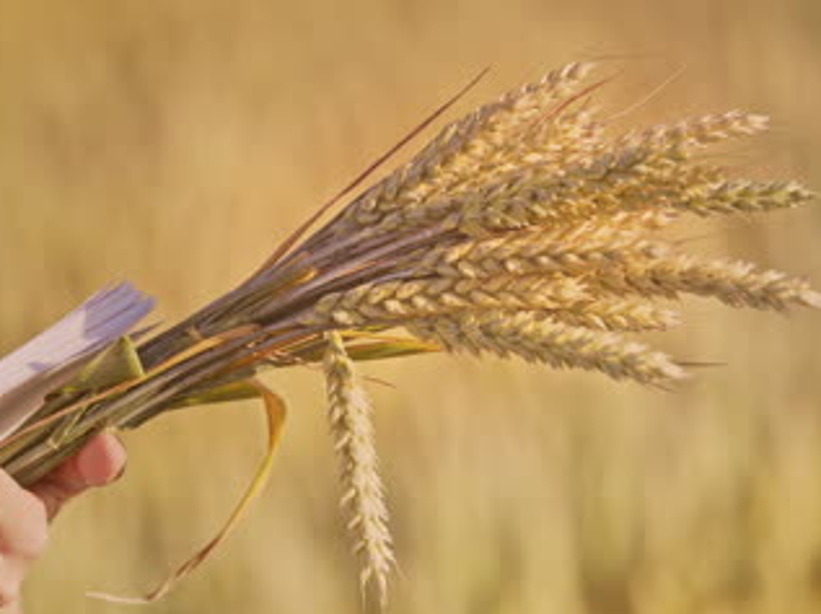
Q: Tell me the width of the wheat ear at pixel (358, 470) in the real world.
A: 1.1 cm
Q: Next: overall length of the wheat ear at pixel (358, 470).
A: 9.1 cm
